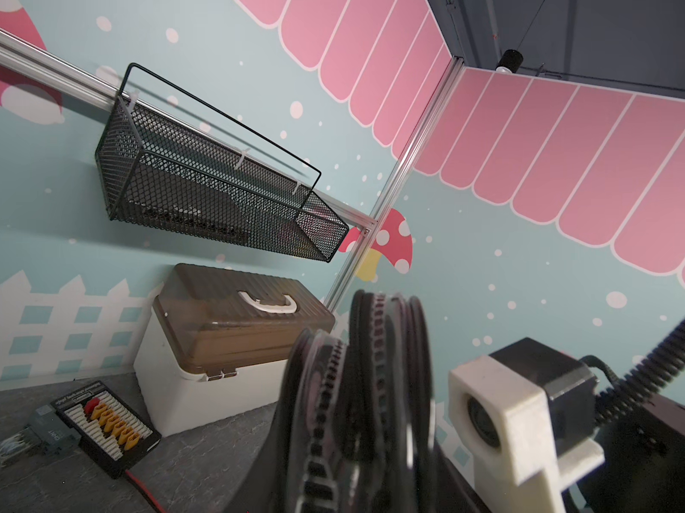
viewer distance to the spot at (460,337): 72.5 cm.
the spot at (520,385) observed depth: 10.5 cm.
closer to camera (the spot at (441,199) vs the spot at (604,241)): The spot at (604,241).
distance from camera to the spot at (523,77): 72.7 cm.
